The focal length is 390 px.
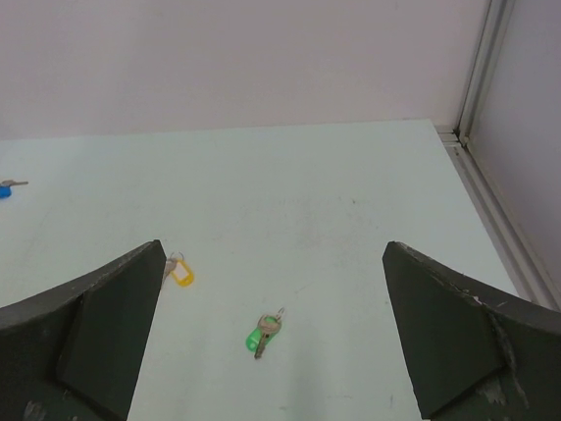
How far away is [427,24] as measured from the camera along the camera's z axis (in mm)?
615

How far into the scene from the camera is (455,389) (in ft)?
0.302

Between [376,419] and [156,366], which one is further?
[156,366]

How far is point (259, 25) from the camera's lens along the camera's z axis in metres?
0.623

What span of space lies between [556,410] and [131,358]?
0.106m

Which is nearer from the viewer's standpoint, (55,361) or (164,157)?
(55,361)

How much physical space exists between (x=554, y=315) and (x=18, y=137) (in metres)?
0.953

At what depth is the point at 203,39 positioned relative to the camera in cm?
64.1

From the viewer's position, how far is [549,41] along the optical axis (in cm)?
49.3

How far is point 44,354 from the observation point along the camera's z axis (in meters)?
0.074

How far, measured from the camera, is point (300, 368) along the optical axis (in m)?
0.403

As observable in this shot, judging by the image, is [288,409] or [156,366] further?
[156,366]

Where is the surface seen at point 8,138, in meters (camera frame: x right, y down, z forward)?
(-0.576, -0.152, 0.794)

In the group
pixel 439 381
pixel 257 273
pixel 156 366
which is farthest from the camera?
pixel 257 273

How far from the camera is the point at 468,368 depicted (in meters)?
0.086

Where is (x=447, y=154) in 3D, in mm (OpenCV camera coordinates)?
(287, -96, 657)

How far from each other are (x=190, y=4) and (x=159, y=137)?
0.260m

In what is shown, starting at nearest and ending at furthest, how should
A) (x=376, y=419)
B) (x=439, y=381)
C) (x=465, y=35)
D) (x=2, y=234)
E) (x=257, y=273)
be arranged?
1. (x=439, y=381)
2. (x=376, y=419)
3. (x=257, y=273)
4. (x=2, y=234)
5. (x=465, y=35)

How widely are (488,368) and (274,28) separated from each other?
644 millimetres

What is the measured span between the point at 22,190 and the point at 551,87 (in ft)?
2.741

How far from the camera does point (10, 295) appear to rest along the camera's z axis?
0.497 m

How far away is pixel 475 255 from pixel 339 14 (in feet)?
1.376

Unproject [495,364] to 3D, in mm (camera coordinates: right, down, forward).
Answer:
(42, 30, 75)
